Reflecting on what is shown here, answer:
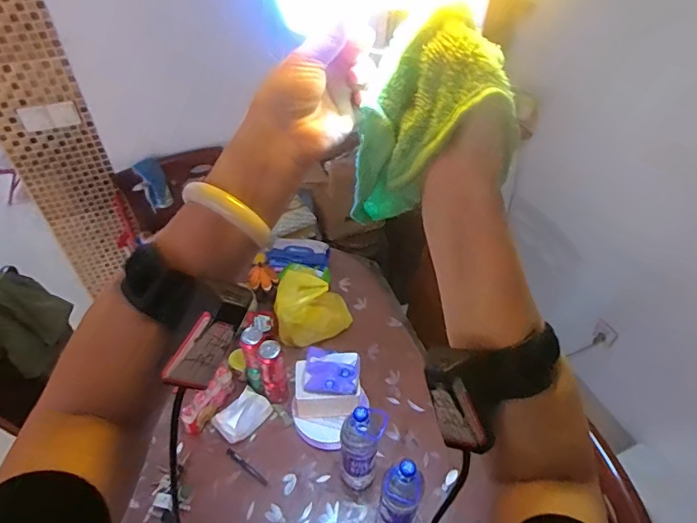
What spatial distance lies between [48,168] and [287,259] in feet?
2.949

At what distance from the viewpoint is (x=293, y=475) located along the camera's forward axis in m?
1.122

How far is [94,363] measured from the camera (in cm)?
28.5

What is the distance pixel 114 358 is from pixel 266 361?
33.95 inches

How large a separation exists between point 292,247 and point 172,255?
1321 millimetres

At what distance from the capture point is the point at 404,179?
309 mm

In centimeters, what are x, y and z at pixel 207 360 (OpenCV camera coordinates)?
(-8.3, 5.8, 26.9)

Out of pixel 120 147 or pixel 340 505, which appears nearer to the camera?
pixel 340 505

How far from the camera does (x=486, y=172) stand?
29.7 centimetres

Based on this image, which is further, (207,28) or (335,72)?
(207,28)

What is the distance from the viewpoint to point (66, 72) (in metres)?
1.433

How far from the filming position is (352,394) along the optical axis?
3.776ft

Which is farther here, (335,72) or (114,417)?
(335,72)

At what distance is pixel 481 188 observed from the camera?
0.298 meters

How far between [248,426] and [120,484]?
947 mm

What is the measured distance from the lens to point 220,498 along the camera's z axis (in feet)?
3.563

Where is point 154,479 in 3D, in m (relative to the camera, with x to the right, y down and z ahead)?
(-0.463, 0.521, 1.087)

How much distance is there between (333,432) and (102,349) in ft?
3.204

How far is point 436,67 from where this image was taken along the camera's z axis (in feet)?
0.934

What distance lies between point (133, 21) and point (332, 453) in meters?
1.642

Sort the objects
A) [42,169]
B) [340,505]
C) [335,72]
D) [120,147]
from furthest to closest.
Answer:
[120,147] > [42,169] > [340,505] > [335,72]

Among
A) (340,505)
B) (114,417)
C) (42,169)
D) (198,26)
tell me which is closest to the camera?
(114,417)

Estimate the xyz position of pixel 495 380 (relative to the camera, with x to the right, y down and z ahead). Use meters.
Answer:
(0.097, 0.078, 0.299)
